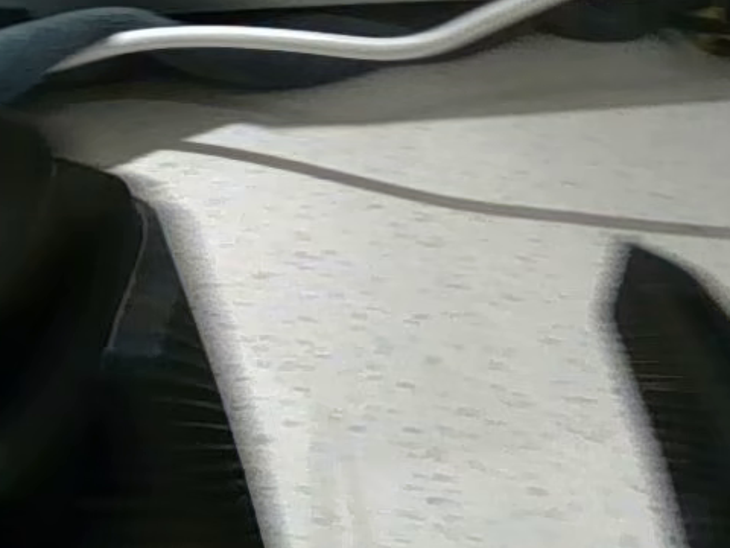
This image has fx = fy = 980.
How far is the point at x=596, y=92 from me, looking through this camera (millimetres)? Roughly 441 mm from the viewpoint.
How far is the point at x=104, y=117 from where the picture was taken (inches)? About 14.9 in from the camera.
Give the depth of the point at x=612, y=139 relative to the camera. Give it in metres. Roughly 0.413 m from the viewpoint.
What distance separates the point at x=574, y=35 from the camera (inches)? I'd say 18.5 in.
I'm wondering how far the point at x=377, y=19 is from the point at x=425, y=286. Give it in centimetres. 15.1 cm
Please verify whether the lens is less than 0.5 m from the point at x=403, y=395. yes
